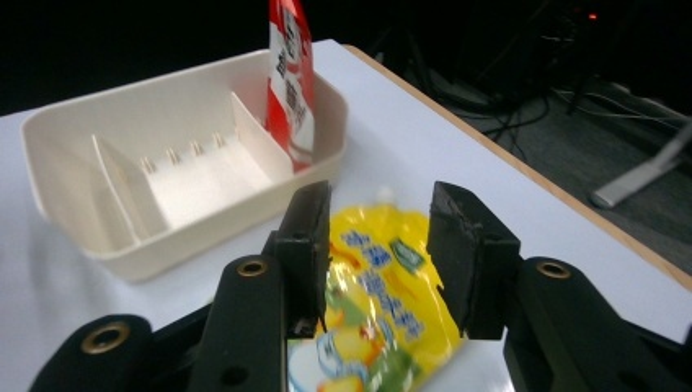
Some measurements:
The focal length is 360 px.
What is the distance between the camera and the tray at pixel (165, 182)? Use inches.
13.9 inches
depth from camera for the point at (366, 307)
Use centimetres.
25.7 centimetres
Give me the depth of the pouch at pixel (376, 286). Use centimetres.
26.9 centimetres
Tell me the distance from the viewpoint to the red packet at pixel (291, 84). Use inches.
11.8 inches
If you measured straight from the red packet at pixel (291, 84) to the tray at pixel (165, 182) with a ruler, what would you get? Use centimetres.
16.5 centimetres
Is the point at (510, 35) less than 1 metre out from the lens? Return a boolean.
false
